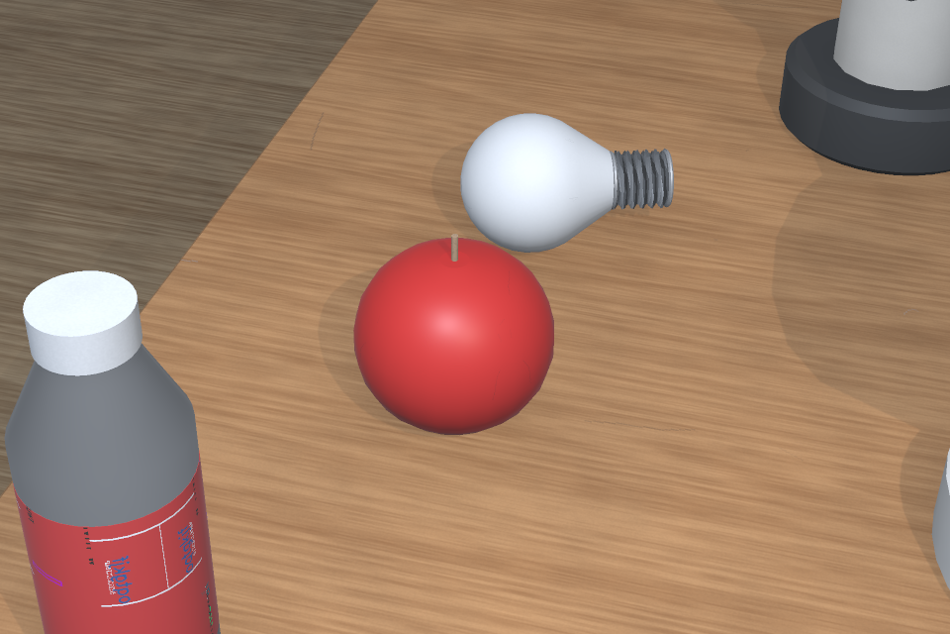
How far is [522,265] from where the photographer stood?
0.594 metres

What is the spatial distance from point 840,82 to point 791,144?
0.040 meters

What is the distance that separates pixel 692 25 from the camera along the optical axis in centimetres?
88.7

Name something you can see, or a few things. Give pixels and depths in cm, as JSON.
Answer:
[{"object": "bottle", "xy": [108, 471], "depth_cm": 44.0}]

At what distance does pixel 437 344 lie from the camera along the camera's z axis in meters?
0.566

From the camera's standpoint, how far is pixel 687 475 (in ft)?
1.945

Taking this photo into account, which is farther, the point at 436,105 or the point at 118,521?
the point at 436,105

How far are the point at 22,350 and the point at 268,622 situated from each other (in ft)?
4.800

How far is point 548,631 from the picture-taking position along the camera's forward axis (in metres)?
0.531

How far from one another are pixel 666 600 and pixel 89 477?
20.4 centimetres

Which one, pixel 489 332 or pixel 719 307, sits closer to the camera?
pixel 489 332

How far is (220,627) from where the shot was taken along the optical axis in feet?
1.742

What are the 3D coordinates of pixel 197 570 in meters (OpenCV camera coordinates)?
(-0.082, 0.075, 0.481)

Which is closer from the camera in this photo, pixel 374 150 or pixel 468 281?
pixel 468 281

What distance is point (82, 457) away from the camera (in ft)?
1.437

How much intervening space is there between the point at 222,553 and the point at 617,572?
136mm

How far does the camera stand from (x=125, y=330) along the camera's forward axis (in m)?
0.431

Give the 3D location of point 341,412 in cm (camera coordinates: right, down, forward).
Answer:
(-5.1, 3.6, 61.9)
